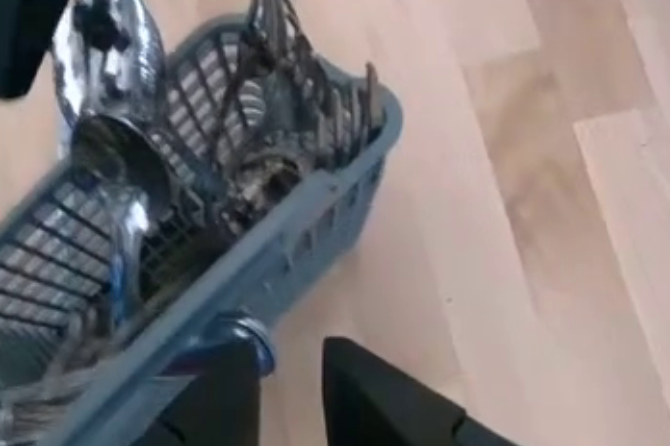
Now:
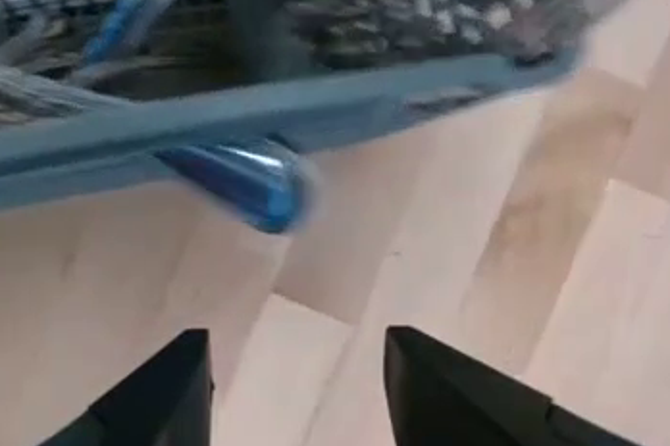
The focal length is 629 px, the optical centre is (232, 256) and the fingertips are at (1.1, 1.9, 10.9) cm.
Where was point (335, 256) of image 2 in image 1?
[407, 334]
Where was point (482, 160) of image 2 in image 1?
[459, 187]
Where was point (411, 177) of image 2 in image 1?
[417, 237]
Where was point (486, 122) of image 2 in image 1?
[440, 156]
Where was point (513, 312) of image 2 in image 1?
[582, 279]
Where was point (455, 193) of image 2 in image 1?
[458, 223]
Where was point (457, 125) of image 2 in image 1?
[420, 175]
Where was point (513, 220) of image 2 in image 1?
[521, 208]
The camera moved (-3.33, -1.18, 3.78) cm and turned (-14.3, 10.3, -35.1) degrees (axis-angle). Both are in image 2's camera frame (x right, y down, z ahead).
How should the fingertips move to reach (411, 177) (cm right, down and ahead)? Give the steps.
Same point in image 1: (417, 237)
Lens distortion: small
Without the rotation = (417, 237) rotated by (14.3, -10.3, 35.1) degrees = (332, 165)
Parallax in x = 332 - 411 = -79 px
Pixels from centre = 332 - 232 = 100 px
Depth = (focal length × move right - pixels from centre × move ahead) / parallax = (629 × (-3.33) - 100 × 3.78) / (-79) = (-2094.57 - 378) / (-79) = -2472.57 / (-79) = 31.3 cm
Right of the camera = (x - centre x) × depth / focal length = (411 - 232) × 31.3 / 629 = 8.9 cm
Down from the camera = (y - centre y) × depth / focal length = (177 - 256) × 31.3 / 629 = -3.9 cm
From the fingertips = (right, down, depth) - fingertips = (8.9, -3.9, 31.3) - (1.1, 1.9, 10.9) = (7.8, -5.8, 20.4) cm
Between the fingers? no
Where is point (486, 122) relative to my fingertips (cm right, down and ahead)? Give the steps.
Same point in image 1: (440, 156)
Lens distortion: small
Without the rotation = (440, 156) rotated by (14.3, -10.3, 35.1) degrees = (399, 113)
Parallax in x = 399 - 486 = -87 px
Pixels from centre = 399 - 232 = 167 px
Depth = (focal length × move right - pixels from centre × move ahead) / parallax = (629 × (-3.33) - 167 × 3.78) / (-87) = (-2094.57 - 631.26) / (-87) = -2725.83 / (-87) = 31.3 cm
Right of the camera = (x - centre x) × depth / focal length = (486 - 232) × 31.3 / 629 = 12.6 cm
Down from the camera = (y - centre y) × depth / focal length = (122 - 256) × 31.3 / 629 = -6.7 cm
From the fingertips = (right, down, depth) - fingertips = (12.6, -6.7, 31.3) - (1.1, 1.9, 10.9) = (11.5, -8.6, 20.4) cm
Between the fingers? no
